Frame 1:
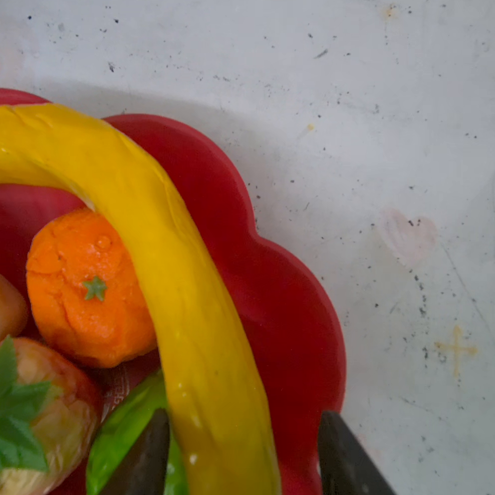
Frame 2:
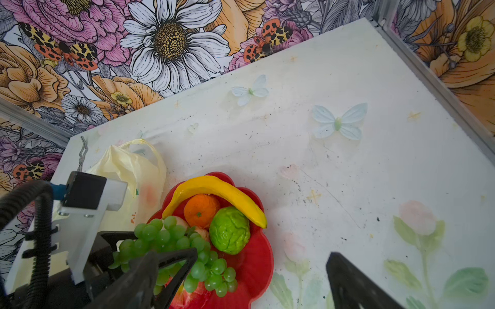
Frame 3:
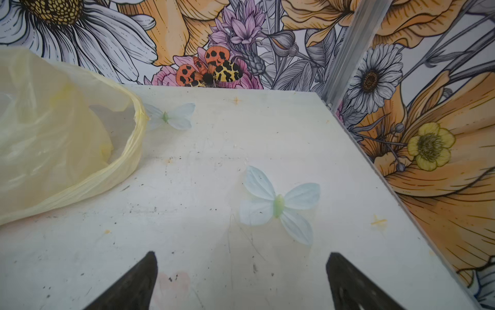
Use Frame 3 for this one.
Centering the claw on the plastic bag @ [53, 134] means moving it 17 cm left and 4 cm up.
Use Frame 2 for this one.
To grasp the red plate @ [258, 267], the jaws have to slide right.
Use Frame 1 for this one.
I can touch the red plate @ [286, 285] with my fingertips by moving 2 cm right, 0 cm up and 6 cm forward.
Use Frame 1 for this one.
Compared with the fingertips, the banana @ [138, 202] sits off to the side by 3 cm left.
